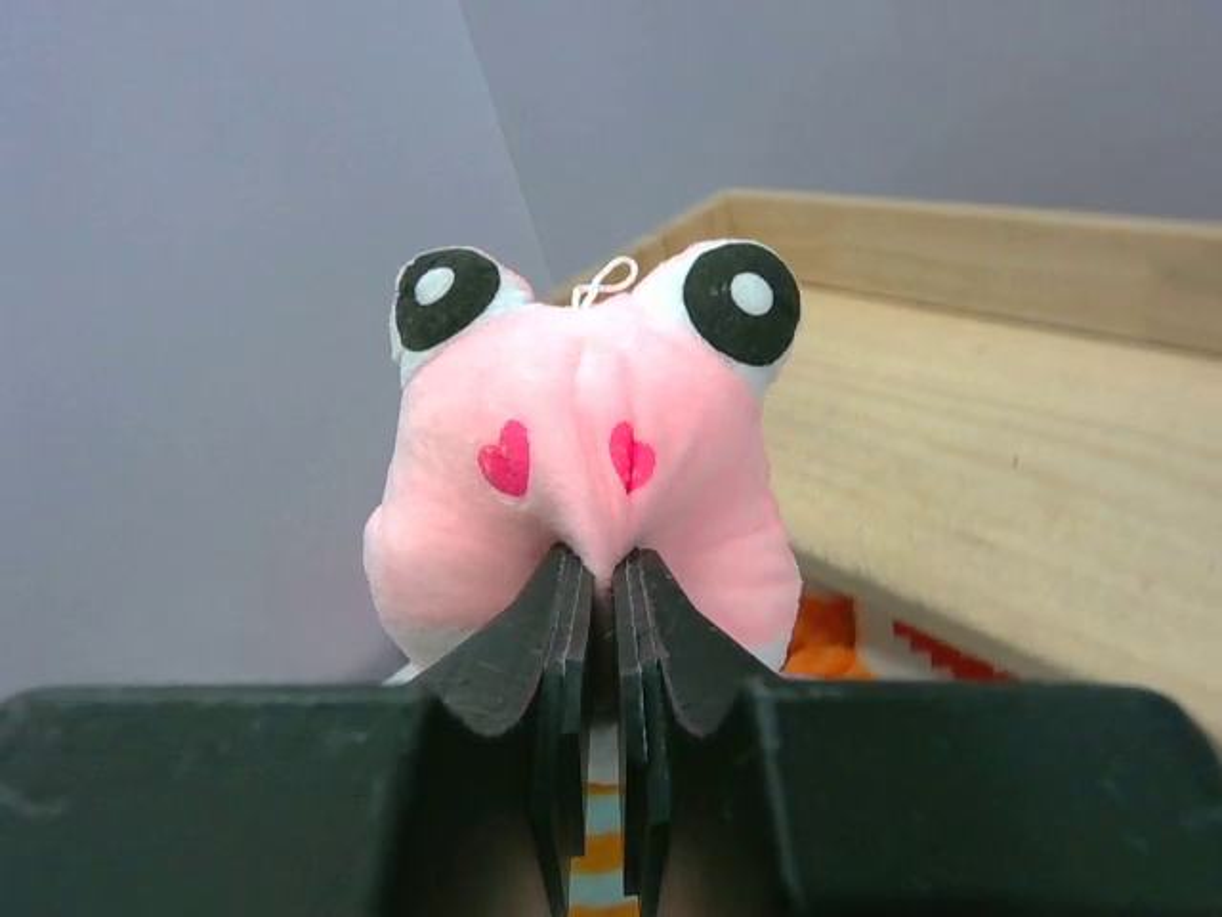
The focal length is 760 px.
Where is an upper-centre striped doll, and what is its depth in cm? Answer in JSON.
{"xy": [592, 425], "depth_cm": 13.2}
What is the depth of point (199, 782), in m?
0.03
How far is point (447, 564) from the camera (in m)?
0.13
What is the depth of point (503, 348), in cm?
14.4
